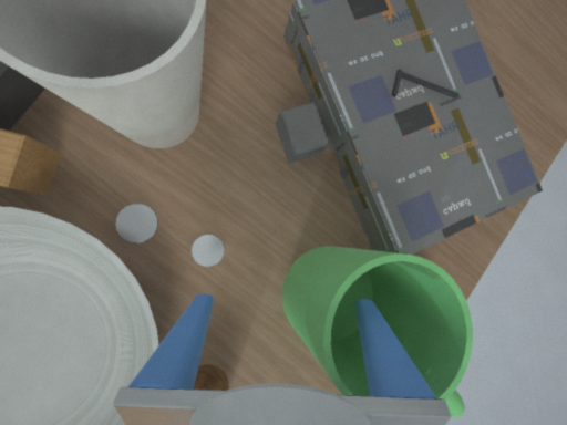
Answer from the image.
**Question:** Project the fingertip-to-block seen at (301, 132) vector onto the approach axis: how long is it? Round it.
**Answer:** 10 centimeters.

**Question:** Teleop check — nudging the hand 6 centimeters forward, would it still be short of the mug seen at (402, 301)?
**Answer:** Nope.

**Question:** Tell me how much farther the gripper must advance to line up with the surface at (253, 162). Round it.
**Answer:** 10 centimeters.

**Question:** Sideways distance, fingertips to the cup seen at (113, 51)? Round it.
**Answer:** Left: 10 centimeters.

